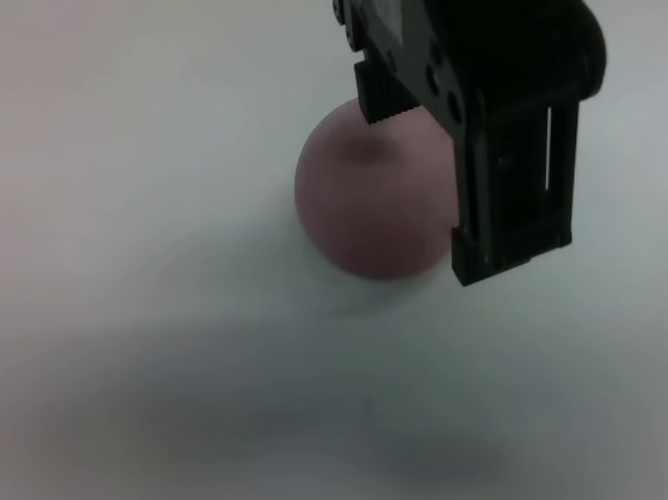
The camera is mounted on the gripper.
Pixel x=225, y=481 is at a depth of 28.4 cm.
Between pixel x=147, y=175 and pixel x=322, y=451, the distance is 13.5 cm.
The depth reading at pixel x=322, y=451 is 28.2 cm.
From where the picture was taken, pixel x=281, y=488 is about 27.9 cm away.
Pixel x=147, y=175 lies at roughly 32.4 cm from the camera.
